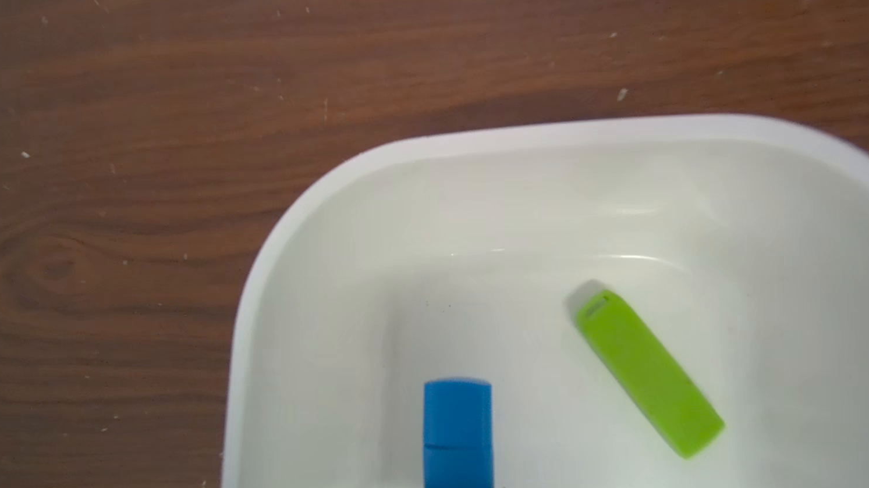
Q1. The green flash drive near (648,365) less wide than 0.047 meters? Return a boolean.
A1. True

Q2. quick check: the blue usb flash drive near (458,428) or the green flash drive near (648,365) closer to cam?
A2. The blue usb flash drive

